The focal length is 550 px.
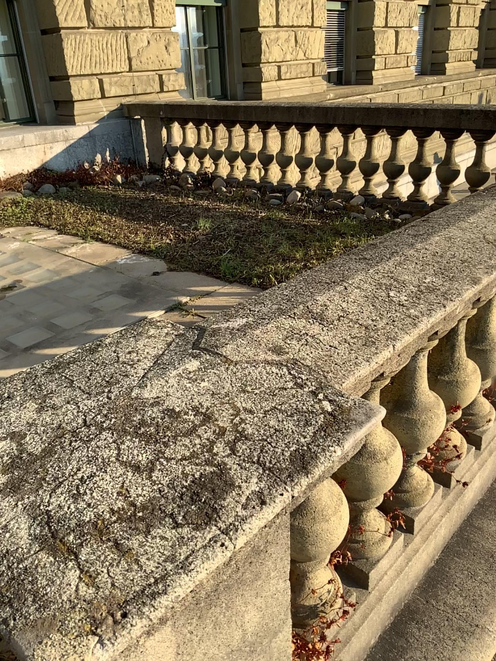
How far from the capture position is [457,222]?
154cm

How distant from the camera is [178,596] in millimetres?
514

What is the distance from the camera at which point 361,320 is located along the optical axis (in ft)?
3.33

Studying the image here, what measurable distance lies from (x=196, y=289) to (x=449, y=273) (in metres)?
2.07

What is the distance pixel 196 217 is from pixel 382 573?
363 cm

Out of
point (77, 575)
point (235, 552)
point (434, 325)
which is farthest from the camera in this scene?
point (434, 325)

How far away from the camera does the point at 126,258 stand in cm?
389

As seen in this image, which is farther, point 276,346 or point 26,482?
point 276,346

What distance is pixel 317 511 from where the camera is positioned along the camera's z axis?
1211 millimetres

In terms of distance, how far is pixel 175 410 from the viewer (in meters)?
0.76

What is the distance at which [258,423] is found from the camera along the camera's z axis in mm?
740

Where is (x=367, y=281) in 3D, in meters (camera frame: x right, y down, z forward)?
(0.25, -0.09, 1.16)

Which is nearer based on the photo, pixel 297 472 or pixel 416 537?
pixel 297 472

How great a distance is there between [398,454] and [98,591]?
118 cm

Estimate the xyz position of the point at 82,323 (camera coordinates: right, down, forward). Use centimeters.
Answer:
(-88, 0, 295)

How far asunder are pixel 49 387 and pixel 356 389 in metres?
0.48

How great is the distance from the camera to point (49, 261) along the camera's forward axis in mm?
3896

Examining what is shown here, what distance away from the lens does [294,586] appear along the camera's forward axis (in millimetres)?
1277

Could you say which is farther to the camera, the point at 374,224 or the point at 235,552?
the point at 374,224

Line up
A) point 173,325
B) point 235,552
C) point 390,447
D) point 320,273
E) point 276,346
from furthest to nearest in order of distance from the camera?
point 390,447, point 320,273, point 173,325, point 276,346, point 235,552

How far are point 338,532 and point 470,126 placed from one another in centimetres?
409

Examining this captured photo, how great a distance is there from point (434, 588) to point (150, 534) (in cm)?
147

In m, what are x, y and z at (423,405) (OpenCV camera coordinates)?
(0.53, 0.24, 1.63)
